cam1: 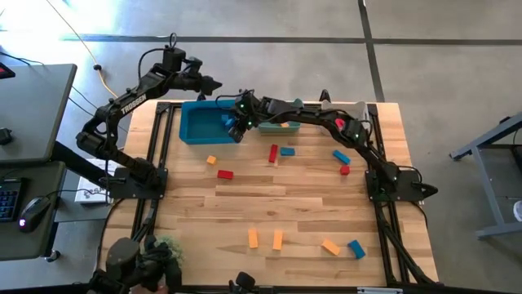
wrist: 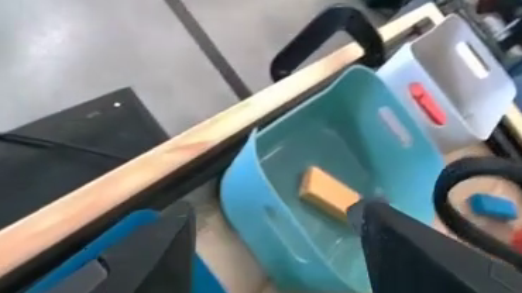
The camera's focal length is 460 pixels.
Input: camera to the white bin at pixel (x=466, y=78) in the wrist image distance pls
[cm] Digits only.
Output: 65.3
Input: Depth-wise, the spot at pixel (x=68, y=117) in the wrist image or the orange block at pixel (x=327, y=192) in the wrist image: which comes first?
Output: orange block at pixel (x=327, y=192) in the wrist image
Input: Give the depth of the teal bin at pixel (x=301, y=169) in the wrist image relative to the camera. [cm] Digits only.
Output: 43.6
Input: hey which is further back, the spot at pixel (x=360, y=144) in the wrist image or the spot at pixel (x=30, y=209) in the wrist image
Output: spot at pixel (x=30, y=209) in the wrist image
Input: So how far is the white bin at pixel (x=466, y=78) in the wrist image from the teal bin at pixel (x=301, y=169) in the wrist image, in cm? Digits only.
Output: 35.3
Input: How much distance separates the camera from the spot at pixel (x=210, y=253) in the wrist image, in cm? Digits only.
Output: 34.7
